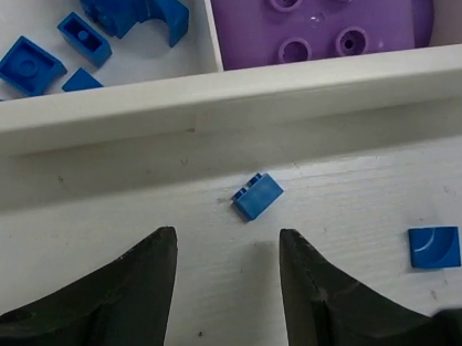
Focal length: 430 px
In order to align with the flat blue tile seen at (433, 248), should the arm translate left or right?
right
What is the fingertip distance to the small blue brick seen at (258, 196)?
1.9 cm
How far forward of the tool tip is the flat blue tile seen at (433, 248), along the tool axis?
0.7 cm
